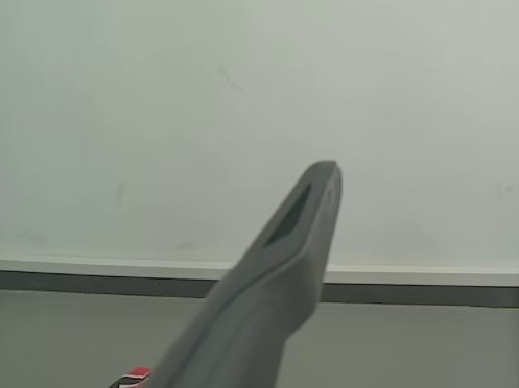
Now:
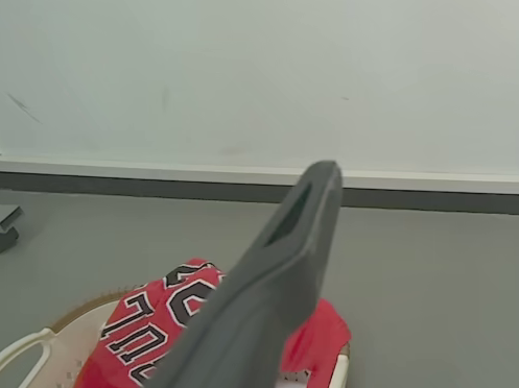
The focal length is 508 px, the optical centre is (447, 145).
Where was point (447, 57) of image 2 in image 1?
[402, 154]
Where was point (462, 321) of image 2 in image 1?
out of view
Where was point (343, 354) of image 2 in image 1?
out of view
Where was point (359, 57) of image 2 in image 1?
[316, 155]
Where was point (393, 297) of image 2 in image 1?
out of view
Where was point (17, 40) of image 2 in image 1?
out of view
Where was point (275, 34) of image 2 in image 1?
[233, 133]
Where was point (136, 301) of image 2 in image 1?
out of view
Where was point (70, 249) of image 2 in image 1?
[8, 352]
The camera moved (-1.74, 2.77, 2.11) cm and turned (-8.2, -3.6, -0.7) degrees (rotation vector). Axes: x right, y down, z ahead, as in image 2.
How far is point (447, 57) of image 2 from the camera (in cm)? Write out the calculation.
Same point in image 1: (402, 154)
Lens distortion: small
Without the rotation = (402, 154) rotated by (8.2, 3.6, 0.7) degrees = (434, 81)
Parallax in y = 81 - 57 = 24 px
Pixels from centre = 81 - 145 = -64 px
Depth = (focal length * move down - pixels from centre * move ahead) / parallax = (508 * 2.77 - (-64) * 2.11) / 24 = (1407.16 - (-135.04)) / 24 = 1542.2 / 24 = 64.3 cm
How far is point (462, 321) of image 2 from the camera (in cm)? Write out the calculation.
Same point in image 1: out of view, so can't triangulate
Depth by eye ≈ 62.9 cm
